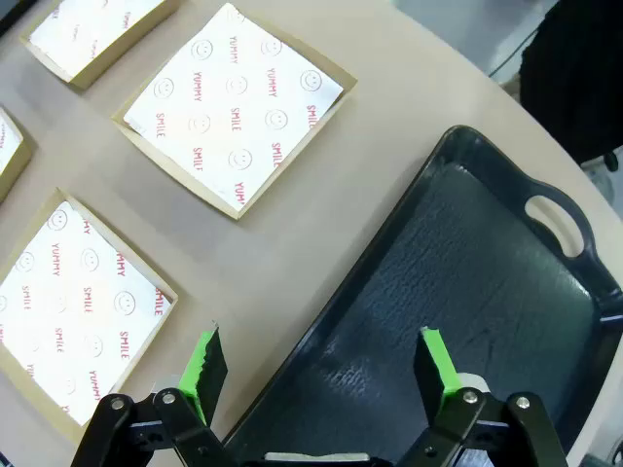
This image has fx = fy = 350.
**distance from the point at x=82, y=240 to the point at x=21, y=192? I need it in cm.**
8.8 cm

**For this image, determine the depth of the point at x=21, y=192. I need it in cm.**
22.8 cm

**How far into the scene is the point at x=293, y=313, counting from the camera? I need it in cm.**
24.3 cm

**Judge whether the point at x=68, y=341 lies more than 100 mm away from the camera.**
yep

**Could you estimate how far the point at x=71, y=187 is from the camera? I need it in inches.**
9.3 in

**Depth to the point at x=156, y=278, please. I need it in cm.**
22.6 cm

